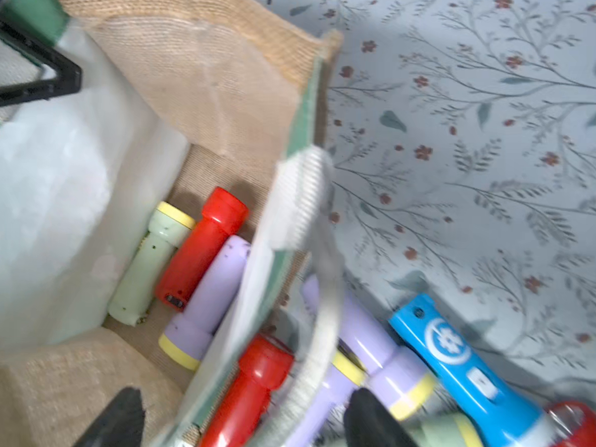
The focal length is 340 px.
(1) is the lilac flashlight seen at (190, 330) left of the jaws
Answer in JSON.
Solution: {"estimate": true}
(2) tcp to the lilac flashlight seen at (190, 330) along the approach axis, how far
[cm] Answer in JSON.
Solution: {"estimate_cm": 17.6}
